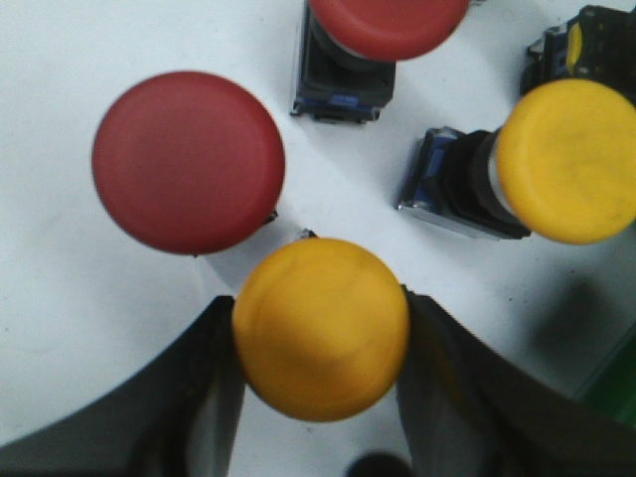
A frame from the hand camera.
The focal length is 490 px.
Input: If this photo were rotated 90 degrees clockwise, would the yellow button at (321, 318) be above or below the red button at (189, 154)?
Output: below
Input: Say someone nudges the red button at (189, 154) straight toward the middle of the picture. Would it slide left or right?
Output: right
